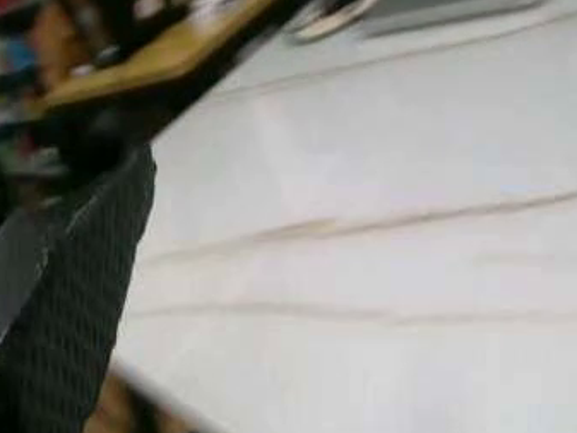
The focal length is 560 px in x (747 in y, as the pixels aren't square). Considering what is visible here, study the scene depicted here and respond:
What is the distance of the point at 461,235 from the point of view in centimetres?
42.0

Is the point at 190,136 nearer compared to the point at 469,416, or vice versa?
the point at 469,416

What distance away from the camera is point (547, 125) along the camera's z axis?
1.526 feet

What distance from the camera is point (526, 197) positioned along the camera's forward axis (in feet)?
1.359

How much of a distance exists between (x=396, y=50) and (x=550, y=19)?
0.711 feet

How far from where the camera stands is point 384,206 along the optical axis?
50.0 centimetres

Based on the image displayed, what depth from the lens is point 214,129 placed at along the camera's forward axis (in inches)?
34.62

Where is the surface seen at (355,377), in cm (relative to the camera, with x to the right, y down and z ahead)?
(4.6, 8.0, 37.7)

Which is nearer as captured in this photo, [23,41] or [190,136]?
[190,136]

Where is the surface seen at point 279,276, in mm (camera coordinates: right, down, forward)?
(-6, 39, 505)

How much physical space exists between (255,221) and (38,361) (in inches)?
20.38

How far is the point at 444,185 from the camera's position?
1.567ft

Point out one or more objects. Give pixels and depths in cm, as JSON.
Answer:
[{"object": "white marble table", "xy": [507, 243], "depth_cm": 38.9}]

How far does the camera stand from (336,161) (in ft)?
1.993

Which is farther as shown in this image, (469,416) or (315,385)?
(315,385)

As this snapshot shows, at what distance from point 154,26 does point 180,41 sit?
0.324 metres

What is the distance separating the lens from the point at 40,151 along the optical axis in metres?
3.182

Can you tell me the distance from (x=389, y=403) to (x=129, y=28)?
1.806 meters
